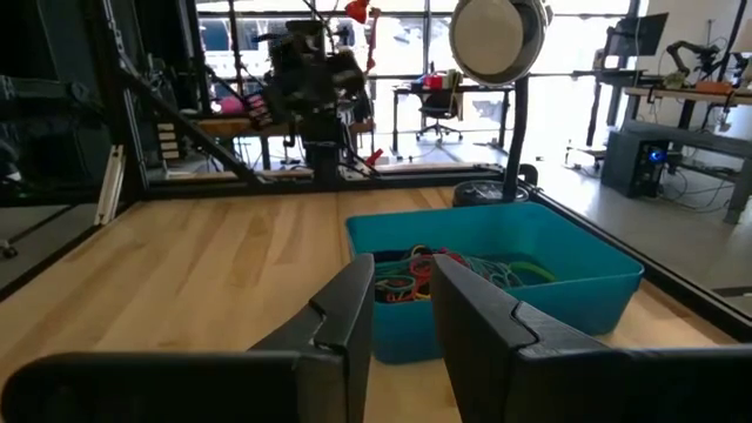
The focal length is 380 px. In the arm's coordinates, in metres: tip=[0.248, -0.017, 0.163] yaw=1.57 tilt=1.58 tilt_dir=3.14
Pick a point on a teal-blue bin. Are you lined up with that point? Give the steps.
Teal-blue bin: pixel (508, 229)
Going straight down, the gripper lands: below the picture
Gap right in the picture ≈ 0.161 m
Gap up in the picture ≈ 0.369 m
Picture right, in the arm's axes = (cos(yaw), sin(yaw)) = (cos(1.57), sin(1.57)) = (0.001, 1.000)
Picture up, in the arm's axes = (-sin(yaw), cos(yaw)) = (-1.000, 0.001)
Move = gap right × picture right + gap up × picture up = 0.161 × (0.001, 1.000) + 0.369 × (-1.000, 0.001) = (-0.369, 0.161) m
Goal = tip + move = (0.248, -0.017) + (-0.369, 0.161) = (-0.121, 0.144) m
Distance to move = √((-0.369)² + 0.161²) = 0.403 m
Lined up (within 0.02 m)? 0.403 ≥ 0.02, so no
